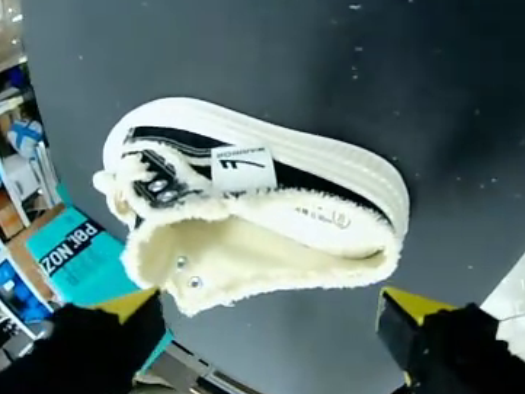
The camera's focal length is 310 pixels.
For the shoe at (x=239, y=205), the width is 12 cm.
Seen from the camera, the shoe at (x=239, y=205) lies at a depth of 15 cm.
